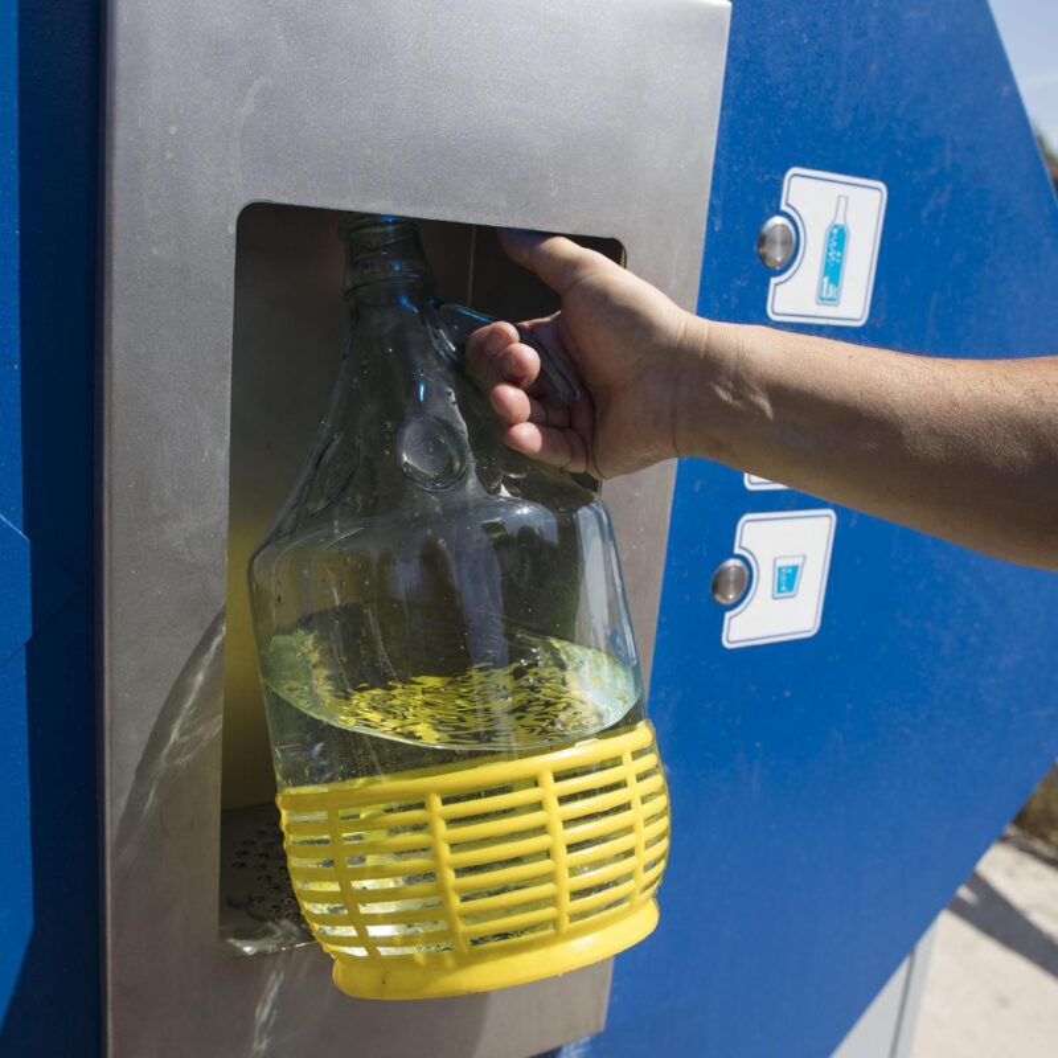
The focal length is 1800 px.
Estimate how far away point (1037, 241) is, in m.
1.185
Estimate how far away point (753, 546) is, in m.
1.109
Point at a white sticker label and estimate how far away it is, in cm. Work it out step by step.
Position in the image: (829, 249)
Edge pixels: (817, 322), (841, 176)
Apparent span = sqrt((841 - 817)^2 + (322 - 176)^2) = 148 px
True span ≈ 8.8 cm
Distance from the camera = focal length * true span / apparent span = 1800 * 8.8 / 148 = 107.0 cm
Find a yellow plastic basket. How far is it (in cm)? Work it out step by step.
Position in the image: (482, 866)
Edge pixels: (299, 901), (667, 832)
Apparent span = sqrt((667 - 299)^2 + (901 - 832)^2) = 374 px
True span ≈ 17.0 cm
Distance from the camera = focal length * true span / apparent span = 1800 * 17.0 / 374 = 81.8 cm
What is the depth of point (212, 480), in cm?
85.2
